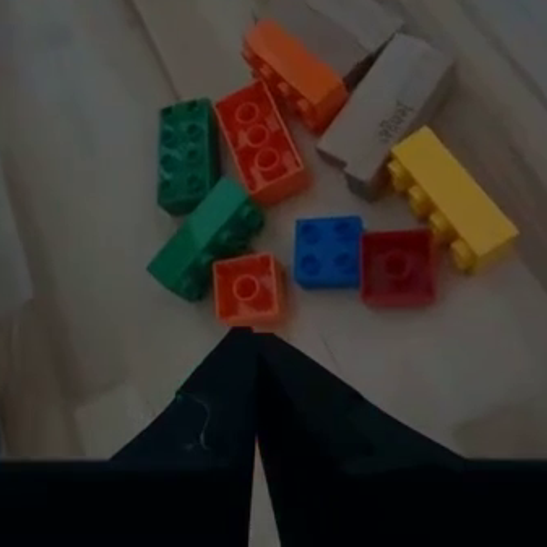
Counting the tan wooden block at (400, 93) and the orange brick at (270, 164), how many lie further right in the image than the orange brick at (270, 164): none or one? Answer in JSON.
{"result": "one"}

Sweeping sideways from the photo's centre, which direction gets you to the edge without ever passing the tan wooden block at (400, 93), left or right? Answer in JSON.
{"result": "left"}

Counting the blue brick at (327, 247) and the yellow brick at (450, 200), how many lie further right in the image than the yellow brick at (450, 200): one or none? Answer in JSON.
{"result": "none"}

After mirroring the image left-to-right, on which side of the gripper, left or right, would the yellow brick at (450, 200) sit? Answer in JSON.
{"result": "left"}

